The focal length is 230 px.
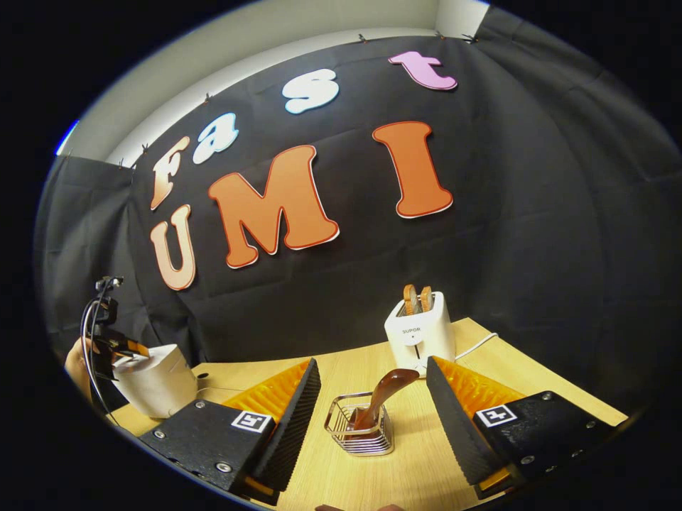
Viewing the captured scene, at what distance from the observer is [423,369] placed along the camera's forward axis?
0.373 m

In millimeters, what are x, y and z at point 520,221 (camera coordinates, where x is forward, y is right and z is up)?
(455, 465, 108)

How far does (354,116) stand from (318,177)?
245mm

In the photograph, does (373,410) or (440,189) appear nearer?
(373,410)

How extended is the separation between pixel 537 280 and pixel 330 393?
62.3 centimetres

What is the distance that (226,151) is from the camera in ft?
2.003

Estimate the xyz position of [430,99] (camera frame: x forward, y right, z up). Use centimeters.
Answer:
(50.1, 25.2, 54.8)

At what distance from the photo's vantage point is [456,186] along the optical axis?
515 mm

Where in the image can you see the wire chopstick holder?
[361,429]

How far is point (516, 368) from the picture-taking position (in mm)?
291

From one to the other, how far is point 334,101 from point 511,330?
3.158 ft

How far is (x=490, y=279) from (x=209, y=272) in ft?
2.794

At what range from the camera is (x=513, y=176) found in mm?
448

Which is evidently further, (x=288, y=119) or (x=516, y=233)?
(x=288, y=119)

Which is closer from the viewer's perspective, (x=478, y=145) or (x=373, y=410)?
(x=373, y=410)

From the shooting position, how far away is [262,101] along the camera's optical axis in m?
0.595

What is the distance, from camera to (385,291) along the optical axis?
1.924 ft

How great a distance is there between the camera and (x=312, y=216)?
0.572m
